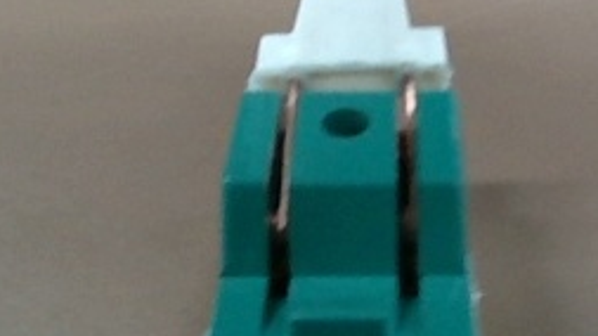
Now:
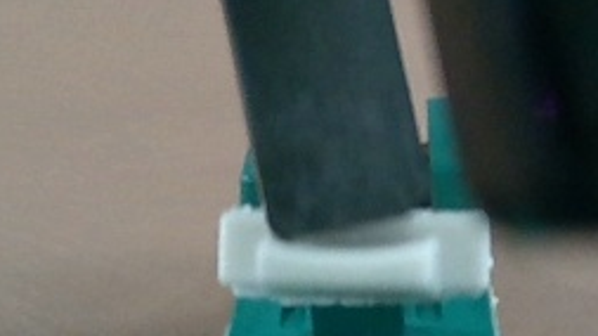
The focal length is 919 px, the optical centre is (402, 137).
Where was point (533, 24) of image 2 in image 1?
moved
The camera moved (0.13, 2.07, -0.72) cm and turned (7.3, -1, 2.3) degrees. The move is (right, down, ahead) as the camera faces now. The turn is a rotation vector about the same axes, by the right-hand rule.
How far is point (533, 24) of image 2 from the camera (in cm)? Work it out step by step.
Same point in image 1: it moved, so can't triangulate
Depth by eye: about 6.5 cm
